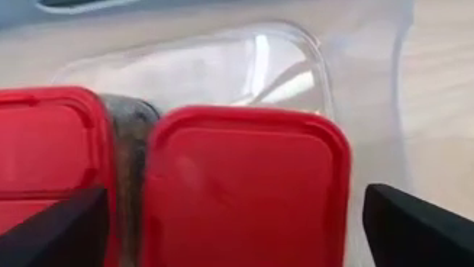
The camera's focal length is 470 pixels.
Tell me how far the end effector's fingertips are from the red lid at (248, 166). 12 mm
